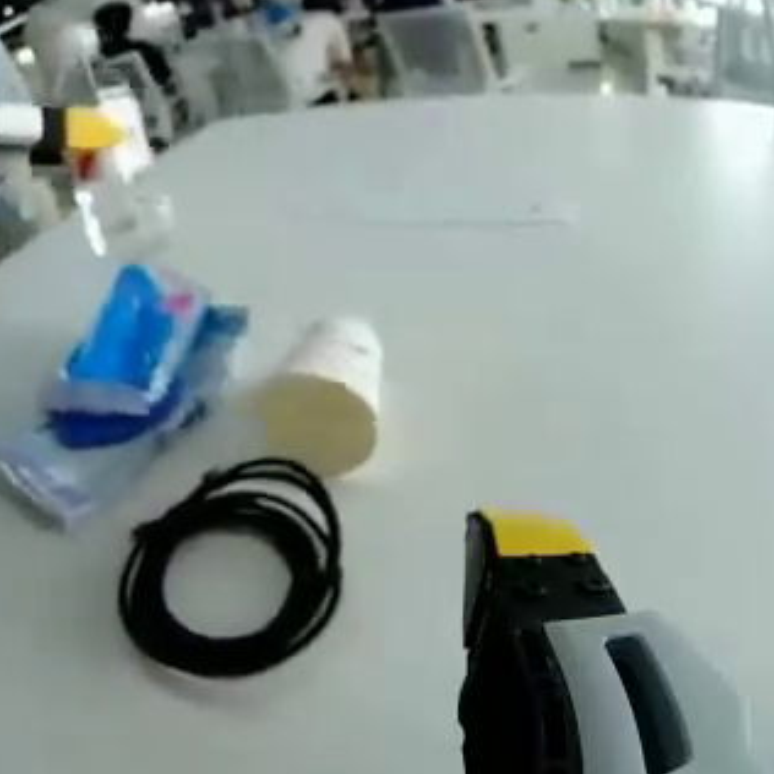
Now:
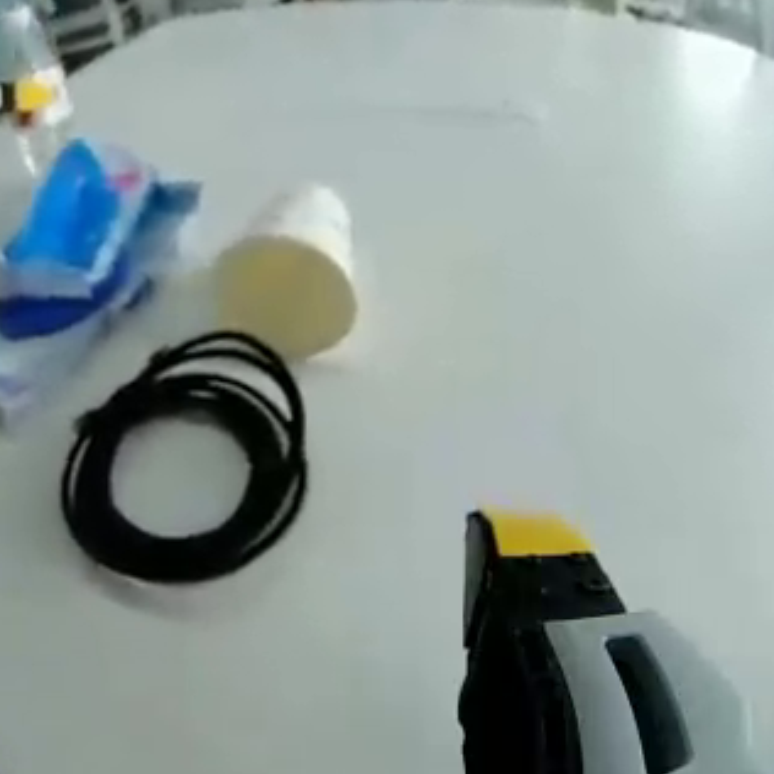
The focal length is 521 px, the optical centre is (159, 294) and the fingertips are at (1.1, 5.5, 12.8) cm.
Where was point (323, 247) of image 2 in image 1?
[350, 382]
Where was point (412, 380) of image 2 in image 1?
[438, 492]
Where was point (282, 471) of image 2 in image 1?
[320, 581]
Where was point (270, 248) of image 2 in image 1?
[304, 384]
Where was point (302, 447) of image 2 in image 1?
[338, 557]
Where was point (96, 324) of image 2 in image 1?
[152, 441]
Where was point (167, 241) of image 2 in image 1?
[219, 362]
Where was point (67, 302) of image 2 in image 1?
[125, 418]
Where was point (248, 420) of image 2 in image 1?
[290, 534]
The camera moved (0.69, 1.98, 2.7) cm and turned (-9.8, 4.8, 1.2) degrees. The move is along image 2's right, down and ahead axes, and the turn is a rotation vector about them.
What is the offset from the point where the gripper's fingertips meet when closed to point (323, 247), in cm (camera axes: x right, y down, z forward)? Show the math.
Same point in image 1: (350, 382)
Lens distortion: too large to triangulate
Estimated depth ≈ 22.0 cm
Right of the camera ≈ 7.2 cm
Down from the camera ≈ -2.0 cm
Offset = (right, down, depth) − fingertips = (7.2, -2.0, 22.0) − (1.1, 5.5, 12.8) = (6.1, -7.5, 9.2) cm
Between the fingers? no
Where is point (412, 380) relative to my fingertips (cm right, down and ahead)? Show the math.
Same point in image 1: (438, 492)
Lens distortion: too large to triangulate
Estimated depth ≈ 22.1 cm
Right of the camera ≈ 11.8 cm
Down from the camera ≈ 4.1 cm
Offset = (right, down, depth) − fingertips = (11.8, 4.1, 22.1) − (1.1, 5.5, 12.8) = (10.7, -1.4, 9.3) cm
Between the fingers? no
